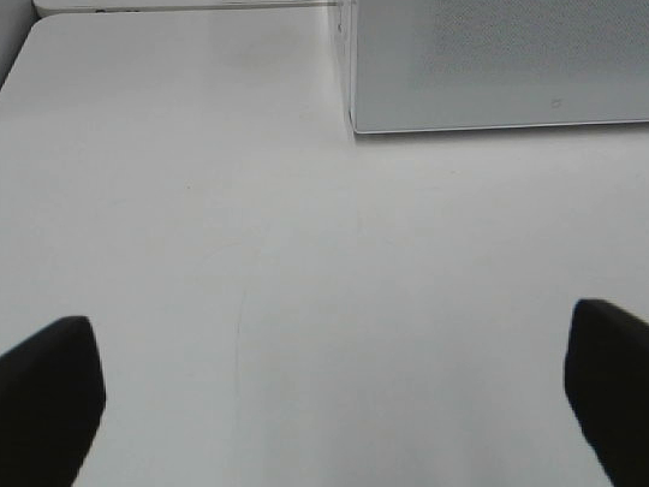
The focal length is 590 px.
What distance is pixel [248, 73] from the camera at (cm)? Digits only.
60.9
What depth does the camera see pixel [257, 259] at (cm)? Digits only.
45.6
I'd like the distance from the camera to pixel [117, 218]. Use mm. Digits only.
486
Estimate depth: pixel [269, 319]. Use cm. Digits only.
42.1
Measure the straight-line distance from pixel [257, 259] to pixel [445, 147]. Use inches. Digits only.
8.0
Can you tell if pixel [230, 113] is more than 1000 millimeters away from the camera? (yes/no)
No
